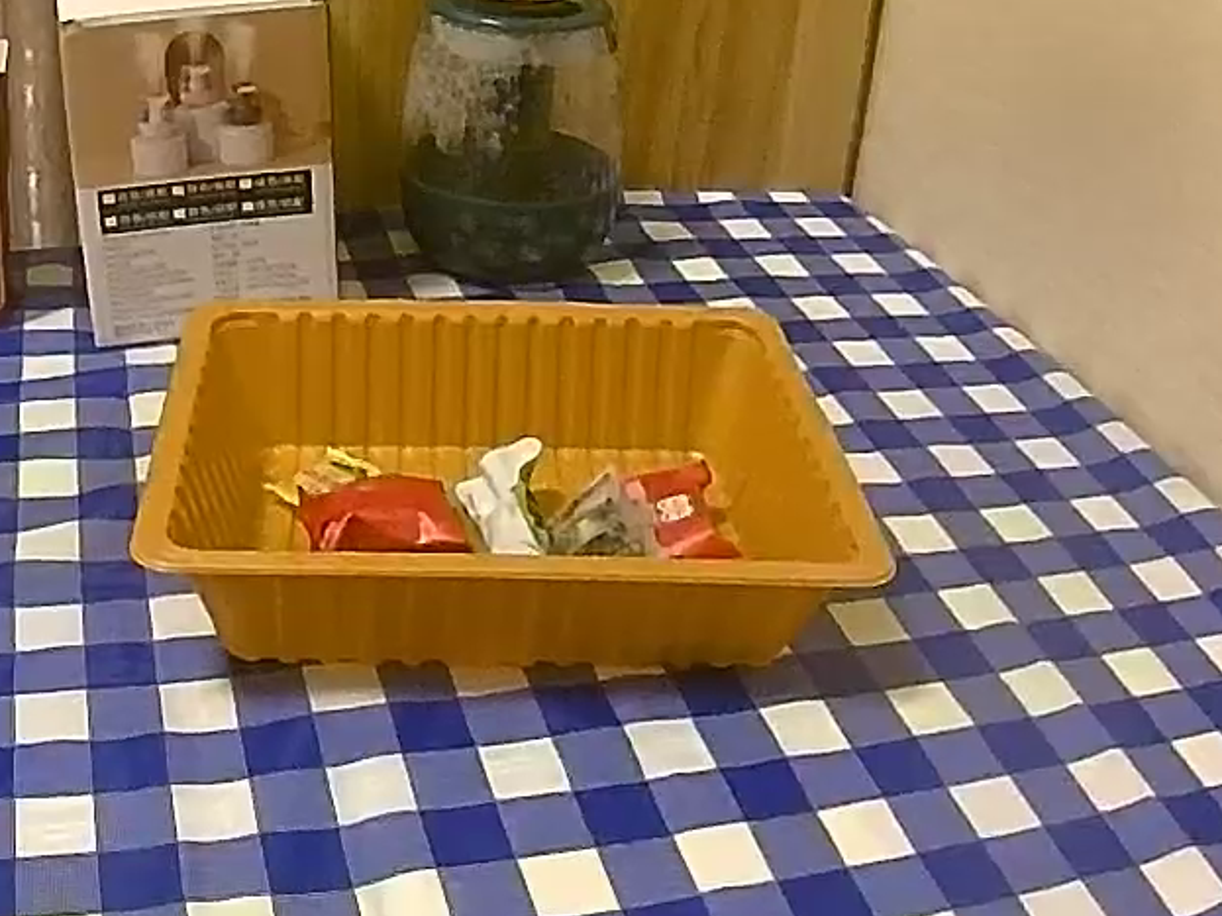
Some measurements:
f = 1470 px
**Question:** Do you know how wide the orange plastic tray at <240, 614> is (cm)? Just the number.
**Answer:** 27.7

